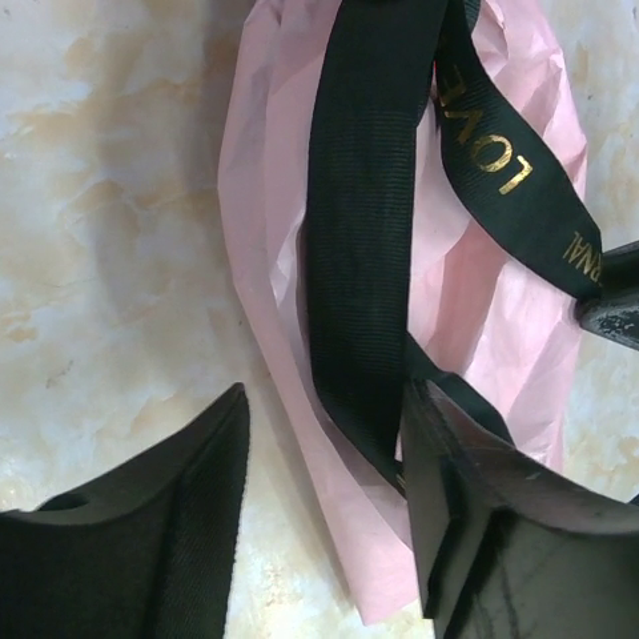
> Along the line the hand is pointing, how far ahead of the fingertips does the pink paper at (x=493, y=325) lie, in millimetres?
43mm.
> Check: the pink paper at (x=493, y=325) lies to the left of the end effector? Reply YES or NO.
NO.
